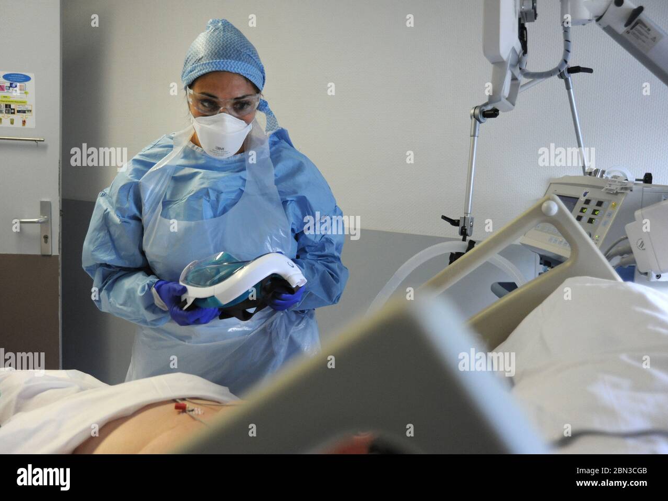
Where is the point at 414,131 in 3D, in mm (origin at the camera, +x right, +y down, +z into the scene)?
(379, -563, 2533)

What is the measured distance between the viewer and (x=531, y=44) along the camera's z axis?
2.45 m

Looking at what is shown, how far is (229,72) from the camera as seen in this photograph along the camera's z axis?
4.81 ft

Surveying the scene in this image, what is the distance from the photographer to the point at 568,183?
1.92 m

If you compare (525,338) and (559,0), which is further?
(559,0)

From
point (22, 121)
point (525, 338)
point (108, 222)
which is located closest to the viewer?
point (525, 338)

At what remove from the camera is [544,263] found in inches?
79.8

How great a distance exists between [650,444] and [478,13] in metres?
2.26

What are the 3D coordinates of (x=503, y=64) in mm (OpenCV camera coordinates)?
(504, -552, 1593)

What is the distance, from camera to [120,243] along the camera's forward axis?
1.42m

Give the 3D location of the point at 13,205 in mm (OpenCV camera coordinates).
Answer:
(-1419, -201, 2365)

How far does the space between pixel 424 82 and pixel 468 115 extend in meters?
0.26

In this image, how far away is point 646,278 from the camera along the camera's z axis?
1492mm

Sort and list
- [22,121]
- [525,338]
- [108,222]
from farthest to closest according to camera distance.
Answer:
[22,121]
[108,222]
[525,338]

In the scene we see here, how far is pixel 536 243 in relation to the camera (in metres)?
1.87

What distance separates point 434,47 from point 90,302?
2108 mm

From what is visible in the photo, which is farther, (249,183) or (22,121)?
(22,121)

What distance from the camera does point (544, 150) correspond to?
2506 millimetres

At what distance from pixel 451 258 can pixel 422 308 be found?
62.9 inches

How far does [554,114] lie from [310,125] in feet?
3.74

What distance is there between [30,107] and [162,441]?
2.05 meters

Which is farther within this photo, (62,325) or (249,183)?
(62,325)

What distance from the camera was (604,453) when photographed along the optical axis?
667 mm
